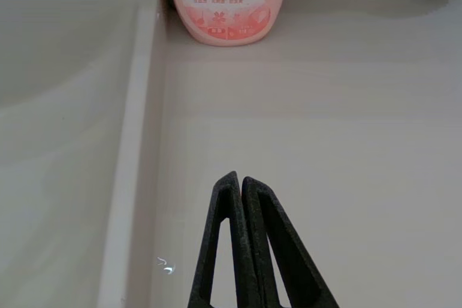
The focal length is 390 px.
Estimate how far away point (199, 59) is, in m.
0.388
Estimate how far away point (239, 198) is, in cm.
11.7
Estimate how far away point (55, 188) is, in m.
0.347
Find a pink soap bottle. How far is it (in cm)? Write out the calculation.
Location: (228, 15)
Opposite edges: (180, 16), (276, 16)
Apparent size = 276 - 180 = 96 px
Real size ≈ 9.3 cm
Distance from the camera = focal length * real size / apparent size = 390 * 9.3 / 96 = 37.8 cm
